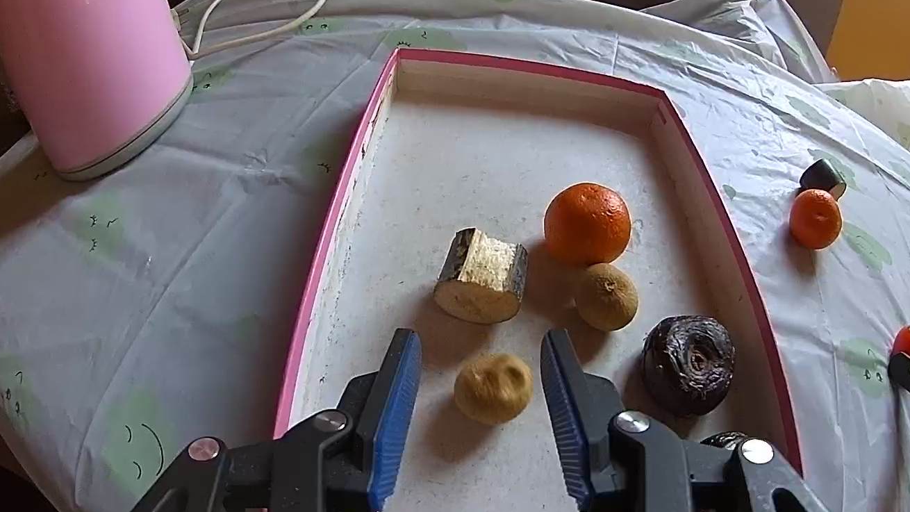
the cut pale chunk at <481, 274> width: 3.1 cm.
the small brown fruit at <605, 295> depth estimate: 16.3 cm.
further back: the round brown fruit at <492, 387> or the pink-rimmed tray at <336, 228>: The pink-rimmed tray.
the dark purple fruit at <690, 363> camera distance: 14.7 cm.
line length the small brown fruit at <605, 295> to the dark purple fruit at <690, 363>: 4.5 cm.
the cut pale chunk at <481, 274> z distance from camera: 15.4 cm.
